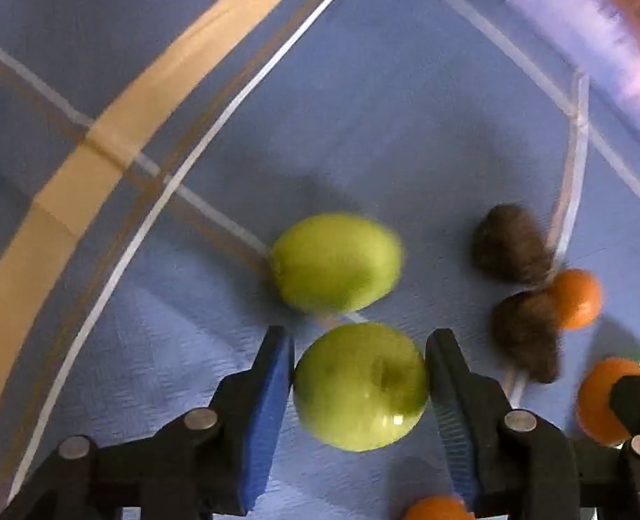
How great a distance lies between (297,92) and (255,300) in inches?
3.88

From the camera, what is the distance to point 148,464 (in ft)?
0.235

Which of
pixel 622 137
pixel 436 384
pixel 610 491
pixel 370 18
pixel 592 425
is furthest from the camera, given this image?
pixel 622 137

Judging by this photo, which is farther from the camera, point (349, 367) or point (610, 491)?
point (349, 367)

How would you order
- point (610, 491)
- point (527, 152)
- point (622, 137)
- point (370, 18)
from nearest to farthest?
point (610, 491) → point (370, 18) → point (527, 152) → point (622, 137)

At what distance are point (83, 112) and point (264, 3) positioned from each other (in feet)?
0.359

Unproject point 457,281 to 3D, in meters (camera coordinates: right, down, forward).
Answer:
(0.068, 0.011, 0.204)

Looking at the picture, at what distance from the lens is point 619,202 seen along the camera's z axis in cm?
27.2

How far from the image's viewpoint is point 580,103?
28.0 cm

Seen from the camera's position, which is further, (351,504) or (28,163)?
(351,504)

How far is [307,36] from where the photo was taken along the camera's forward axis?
0.200 meters

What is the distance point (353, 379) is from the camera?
0.110 metres

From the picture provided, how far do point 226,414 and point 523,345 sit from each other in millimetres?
157

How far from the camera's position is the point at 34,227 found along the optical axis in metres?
0.141

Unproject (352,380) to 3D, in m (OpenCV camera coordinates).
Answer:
(0.008, 0.032, 0.109)

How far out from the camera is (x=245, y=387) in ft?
0.309

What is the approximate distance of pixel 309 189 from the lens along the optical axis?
185mm

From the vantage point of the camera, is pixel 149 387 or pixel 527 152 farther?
pixel 527 152

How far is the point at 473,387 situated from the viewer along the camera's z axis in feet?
0.298

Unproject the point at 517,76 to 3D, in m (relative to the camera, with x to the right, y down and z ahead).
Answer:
(0.135, -0.125, 0.255)

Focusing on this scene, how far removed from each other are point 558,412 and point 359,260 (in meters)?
0.166

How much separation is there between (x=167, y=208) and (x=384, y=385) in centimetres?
10.7

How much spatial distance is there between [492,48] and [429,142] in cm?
10.9
